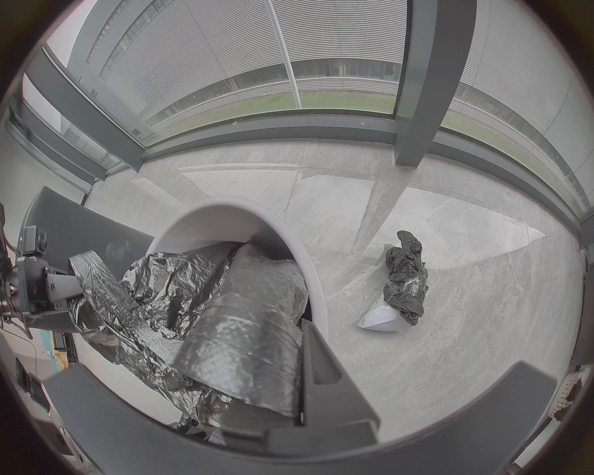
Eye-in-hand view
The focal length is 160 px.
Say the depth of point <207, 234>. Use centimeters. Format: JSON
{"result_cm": 16.7}
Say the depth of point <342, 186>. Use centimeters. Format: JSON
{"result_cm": 39.0}
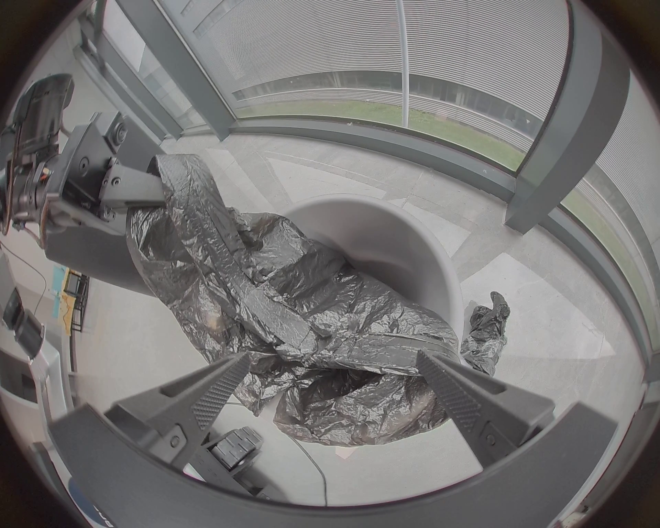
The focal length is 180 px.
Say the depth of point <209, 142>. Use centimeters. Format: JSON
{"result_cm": 97.2}
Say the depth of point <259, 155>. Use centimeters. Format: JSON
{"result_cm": 67.6}
